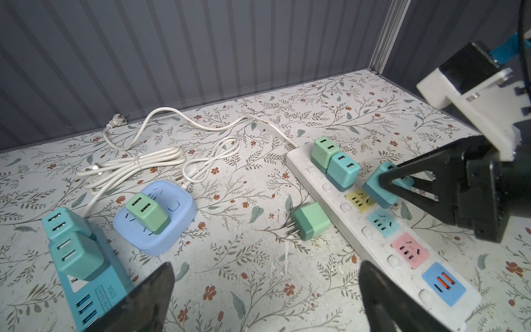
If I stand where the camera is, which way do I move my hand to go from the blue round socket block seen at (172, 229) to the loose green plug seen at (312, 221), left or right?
Right
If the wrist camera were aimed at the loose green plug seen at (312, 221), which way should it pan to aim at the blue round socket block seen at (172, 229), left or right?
Left
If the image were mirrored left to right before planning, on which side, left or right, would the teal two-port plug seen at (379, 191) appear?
Left
